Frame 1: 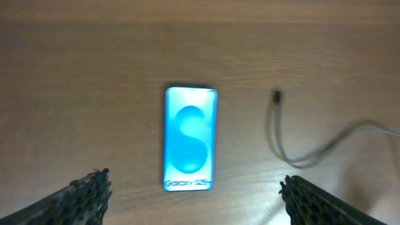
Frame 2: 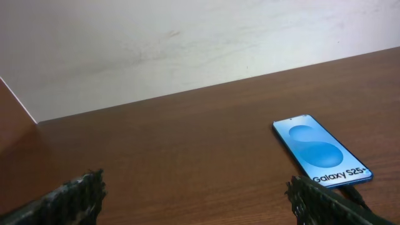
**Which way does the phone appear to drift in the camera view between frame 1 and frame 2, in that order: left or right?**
right

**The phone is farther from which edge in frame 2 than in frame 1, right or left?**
left

